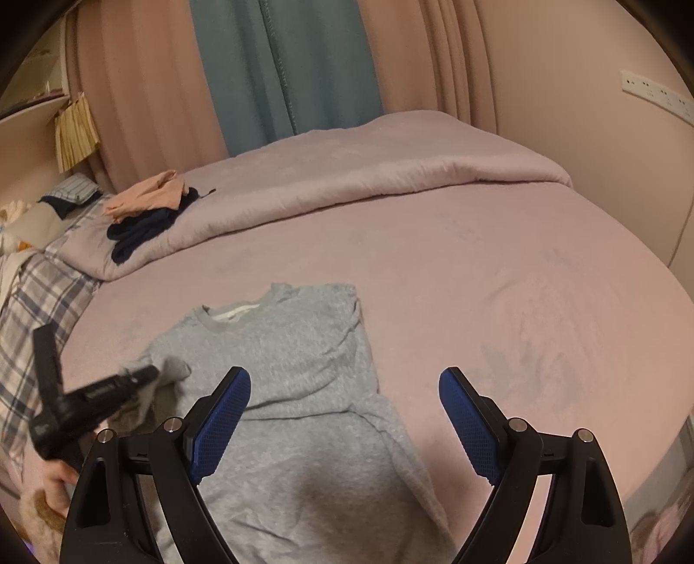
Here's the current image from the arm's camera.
**Answer this for the image: the sweater at x=294, y=373 closer to the camera than the bed at x=498, y=282? (yes/no)**
yes

**Can you tell me whether the point at x=385, y=505 or the folded-back pink duvet at x=347, y=173 is closer to the camera?**
point at x=385, y=505

**As seen in the photo, which lies farther from the camera: the point at x=164, y=231 or the point at x=397, y=214?**
point at x=164, y=231

**ok so the point at x=499, y=426 and the point at x=375, y=135, which one is further away from the camera in this shot**
point at x=375, y=135

**Give me the range from the camera to the point at x=446, y=76. (in millimeters) No need to be exact. Just the number.**
937

**Is the point at x=470, y=136 less than 430 mm from the camera? (yes/no)**
no

